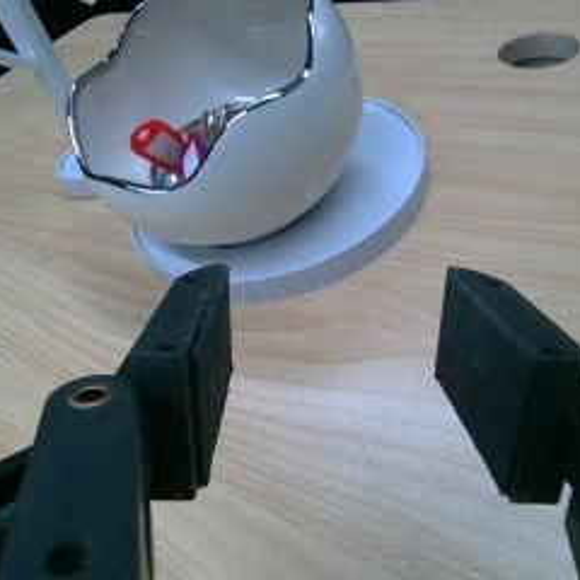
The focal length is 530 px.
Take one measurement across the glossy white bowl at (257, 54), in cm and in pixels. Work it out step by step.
Actual span: about 13.4 cm
Edge pixels: (68, 123), (358, 123)
Span in the image = 358 - 68 = 290 px
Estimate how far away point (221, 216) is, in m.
0.212
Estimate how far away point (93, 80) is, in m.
0.258
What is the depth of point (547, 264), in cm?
22.2
